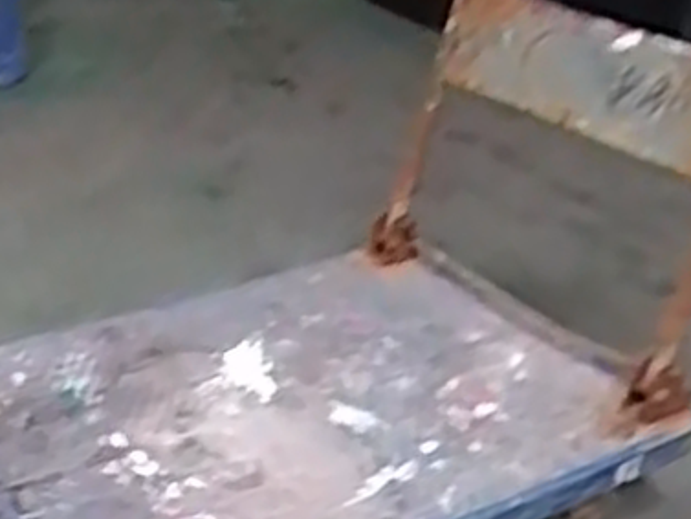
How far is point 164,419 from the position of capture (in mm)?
1552

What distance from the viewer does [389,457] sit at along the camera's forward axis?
156.8 cm

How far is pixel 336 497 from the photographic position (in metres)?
1.460

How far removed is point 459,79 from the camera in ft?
6.250

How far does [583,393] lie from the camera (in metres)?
1.722

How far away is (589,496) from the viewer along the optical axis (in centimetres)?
158.5

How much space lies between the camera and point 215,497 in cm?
143.8

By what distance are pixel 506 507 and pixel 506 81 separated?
659mm

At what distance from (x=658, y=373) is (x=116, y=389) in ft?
2.212

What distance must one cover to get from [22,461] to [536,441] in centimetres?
64.3

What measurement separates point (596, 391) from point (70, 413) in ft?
2.251

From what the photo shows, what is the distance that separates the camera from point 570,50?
1.819 metres

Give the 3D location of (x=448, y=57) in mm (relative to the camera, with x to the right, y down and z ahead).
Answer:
(138, -293, 1916)

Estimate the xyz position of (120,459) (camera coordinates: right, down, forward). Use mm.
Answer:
(-268, 241, 1459)

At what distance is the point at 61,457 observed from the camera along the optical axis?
56.88 inches

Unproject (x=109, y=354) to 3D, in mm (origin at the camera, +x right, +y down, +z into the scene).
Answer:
(-321, 131, 1669)
